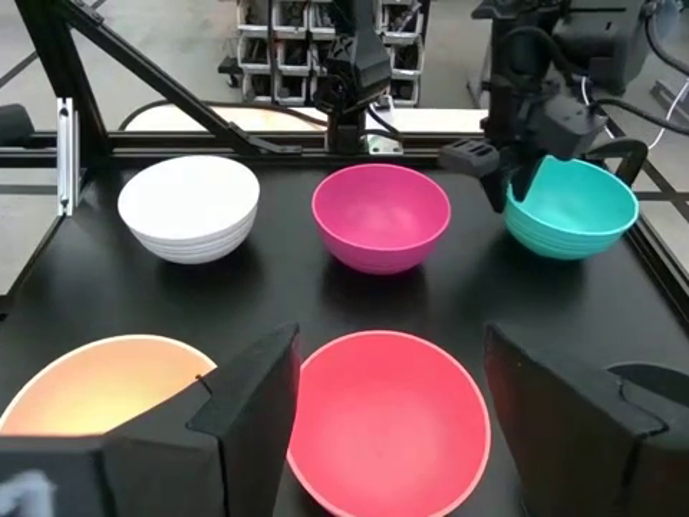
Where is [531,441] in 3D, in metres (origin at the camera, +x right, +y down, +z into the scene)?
(0.034, 0.033, 0.084)

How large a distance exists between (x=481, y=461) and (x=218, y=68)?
2.795 metres

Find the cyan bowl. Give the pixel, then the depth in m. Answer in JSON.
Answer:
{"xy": [579, 211], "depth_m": 0.562}

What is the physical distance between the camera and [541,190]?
1.905 feet

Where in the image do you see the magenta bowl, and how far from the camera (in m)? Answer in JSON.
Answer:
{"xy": [379, 216], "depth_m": 0.557}

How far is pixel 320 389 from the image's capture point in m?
0.371

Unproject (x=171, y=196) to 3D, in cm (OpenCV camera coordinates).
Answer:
(-20.1, -7.2, 53.9)

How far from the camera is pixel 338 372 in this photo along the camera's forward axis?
0.378 m

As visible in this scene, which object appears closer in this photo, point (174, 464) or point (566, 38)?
point (174, 464)

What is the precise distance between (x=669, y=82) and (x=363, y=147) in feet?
9.958

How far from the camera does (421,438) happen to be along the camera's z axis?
1.200 ft

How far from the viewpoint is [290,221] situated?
0.589 meters

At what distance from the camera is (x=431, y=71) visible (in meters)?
2.843

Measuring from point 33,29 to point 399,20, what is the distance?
5.948 feet

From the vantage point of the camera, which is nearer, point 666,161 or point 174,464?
point 174,464

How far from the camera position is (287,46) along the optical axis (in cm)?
216.1

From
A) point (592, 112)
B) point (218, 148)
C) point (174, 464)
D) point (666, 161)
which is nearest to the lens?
point (174, 464)

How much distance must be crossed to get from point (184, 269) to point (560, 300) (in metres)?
0.419

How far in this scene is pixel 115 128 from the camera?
73.5 centimetres
